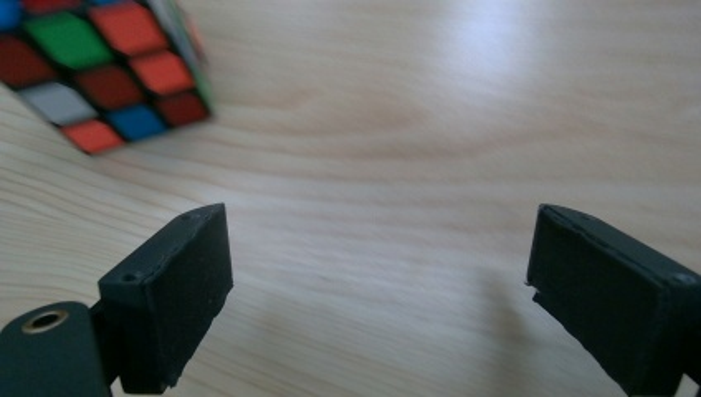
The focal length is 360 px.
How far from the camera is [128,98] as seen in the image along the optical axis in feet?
0.442

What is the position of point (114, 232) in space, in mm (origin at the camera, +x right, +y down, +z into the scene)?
(-89, 13, 135)

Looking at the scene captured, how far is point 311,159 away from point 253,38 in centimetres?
8.9

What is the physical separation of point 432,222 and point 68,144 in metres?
0.163

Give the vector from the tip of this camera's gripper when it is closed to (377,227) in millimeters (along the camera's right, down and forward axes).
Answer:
(1, 4, 16)

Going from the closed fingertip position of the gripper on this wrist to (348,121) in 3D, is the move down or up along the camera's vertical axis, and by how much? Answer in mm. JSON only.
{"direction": "up", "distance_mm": 40}

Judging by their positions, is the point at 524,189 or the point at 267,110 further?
the point at 267,110

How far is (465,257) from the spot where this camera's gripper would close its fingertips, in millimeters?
34

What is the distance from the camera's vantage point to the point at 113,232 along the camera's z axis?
136 mm

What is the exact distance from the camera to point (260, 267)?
12.4 cm

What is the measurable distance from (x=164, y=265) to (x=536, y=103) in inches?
5.99

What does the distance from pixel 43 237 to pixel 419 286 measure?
14.2 cm

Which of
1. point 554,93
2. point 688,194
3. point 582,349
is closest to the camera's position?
point 582,349

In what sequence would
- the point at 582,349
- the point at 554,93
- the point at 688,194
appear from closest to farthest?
1. the point at 582,349
2. the point at 688,194
3. the point at 554,93

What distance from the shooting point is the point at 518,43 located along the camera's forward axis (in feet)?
0.564

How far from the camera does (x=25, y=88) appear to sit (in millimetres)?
117

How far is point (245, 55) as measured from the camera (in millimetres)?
183

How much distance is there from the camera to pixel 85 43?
0.113 m

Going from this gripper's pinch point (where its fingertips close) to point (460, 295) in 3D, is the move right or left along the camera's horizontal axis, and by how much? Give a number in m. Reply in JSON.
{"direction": "right", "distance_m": 0.026}

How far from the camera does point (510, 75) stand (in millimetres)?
162

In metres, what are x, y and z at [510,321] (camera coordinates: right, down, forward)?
(0.049, 0.038, 0.109)

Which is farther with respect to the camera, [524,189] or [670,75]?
[670,75]

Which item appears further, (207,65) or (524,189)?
(207,65)

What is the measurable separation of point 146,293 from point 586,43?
0.664 feet

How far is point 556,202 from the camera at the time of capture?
0.128 meters

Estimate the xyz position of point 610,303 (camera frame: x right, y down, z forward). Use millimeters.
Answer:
(50, 20, 68)

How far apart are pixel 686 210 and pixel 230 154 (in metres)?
0.169
